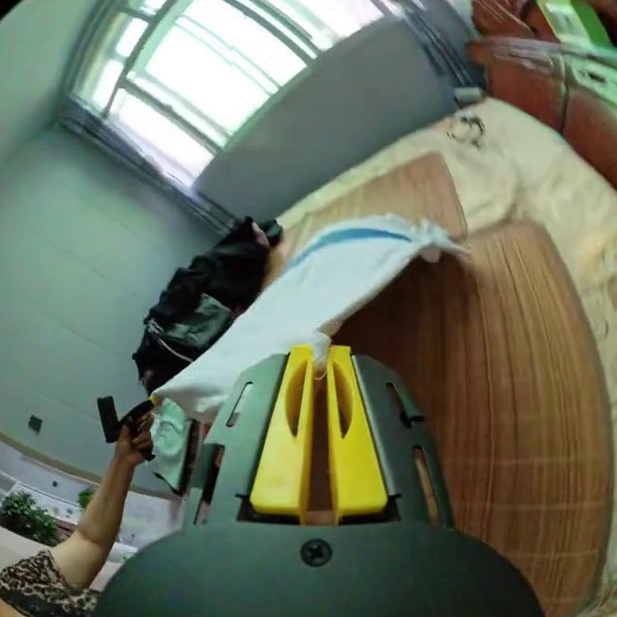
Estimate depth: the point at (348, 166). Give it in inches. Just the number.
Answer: 74.2
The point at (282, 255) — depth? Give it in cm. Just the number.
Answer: 127.8
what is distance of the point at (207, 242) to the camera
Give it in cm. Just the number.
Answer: 273.4
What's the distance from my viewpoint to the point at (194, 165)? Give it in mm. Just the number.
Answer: 2352
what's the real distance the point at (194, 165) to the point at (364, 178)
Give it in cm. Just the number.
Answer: 205.8
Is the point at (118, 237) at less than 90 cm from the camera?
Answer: No.
